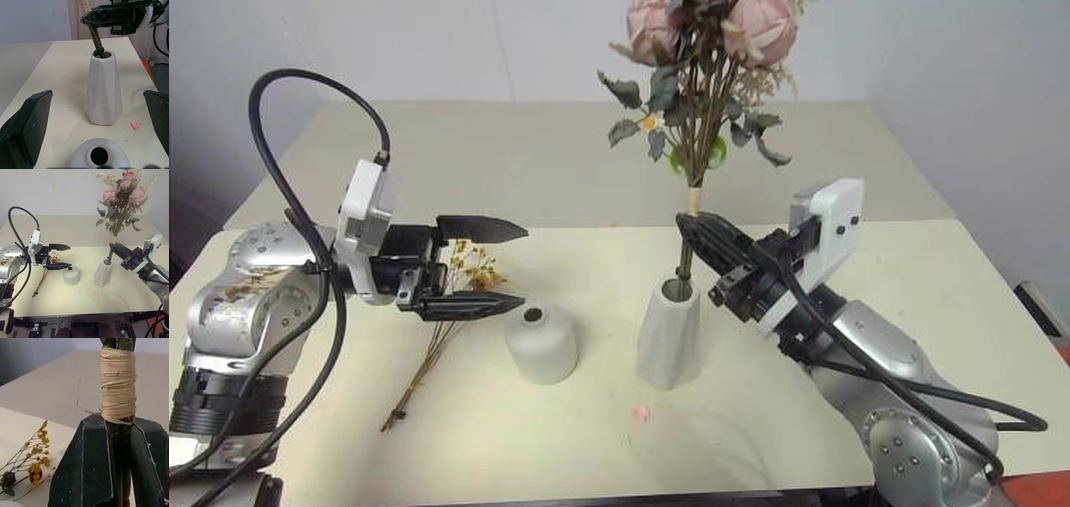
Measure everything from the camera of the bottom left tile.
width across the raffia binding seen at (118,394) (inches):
0.4
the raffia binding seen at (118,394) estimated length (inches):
0.9
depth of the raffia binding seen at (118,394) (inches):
3.5
